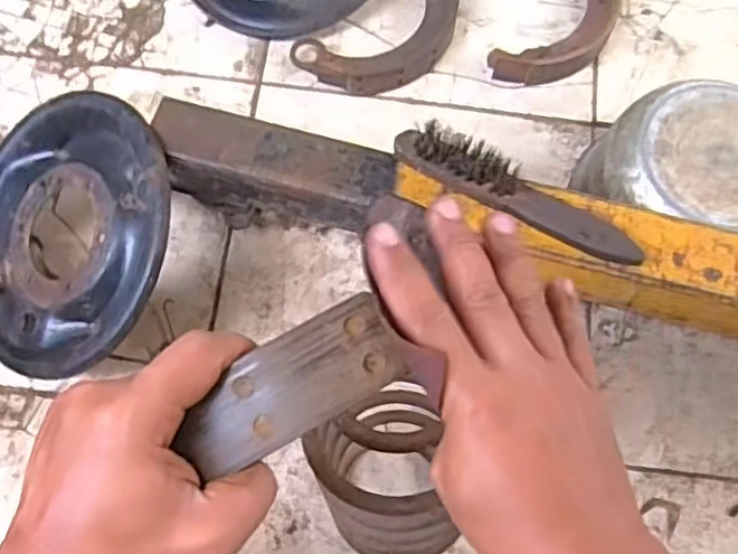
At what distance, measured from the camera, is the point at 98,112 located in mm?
712

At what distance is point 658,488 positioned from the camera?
0.739 meters

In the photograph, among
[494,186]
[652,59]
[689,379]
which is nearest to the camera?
[494,186]

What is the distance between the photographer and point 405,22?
36.54 inches

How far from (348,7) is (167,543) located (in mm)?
766

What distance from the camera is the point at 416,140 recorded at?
0.642 metres

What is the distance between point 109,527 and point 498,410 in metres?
0.148

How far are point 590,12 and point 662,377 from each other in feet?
1.488

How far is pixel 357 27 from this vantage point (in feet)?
3.028

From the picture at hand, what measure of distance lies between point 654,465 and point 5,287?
0.682m

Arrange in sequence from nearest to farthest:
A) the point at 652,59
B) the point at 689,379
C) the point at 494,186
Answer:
the point at 494,186, the point at 689,379, the point at 652,59

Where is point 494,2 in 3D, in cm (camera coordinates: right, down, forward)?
(15.7, -34.0, 94.2)

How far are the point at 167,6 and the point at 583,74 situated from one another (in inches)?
20.33

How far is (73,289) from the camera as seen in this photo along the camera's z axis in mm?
703

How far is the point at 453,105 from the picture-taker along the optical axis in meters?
0.893

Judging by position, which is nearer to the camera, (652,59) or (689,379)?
(689,379)

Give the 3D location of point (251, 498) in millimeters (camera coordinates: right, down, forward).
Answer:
(-45, 86, 279)

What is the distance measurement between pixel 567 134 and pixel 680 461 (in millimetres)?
391

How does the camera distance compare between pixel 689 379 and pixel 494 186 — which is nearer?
pixel 494 186

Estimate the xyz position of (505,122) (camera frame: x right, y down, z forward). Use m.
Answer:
(0.163, -0.181, 0.888)

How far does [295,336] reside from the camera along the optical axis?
288 millimetres

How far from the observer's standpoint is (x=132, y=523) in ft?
0.847
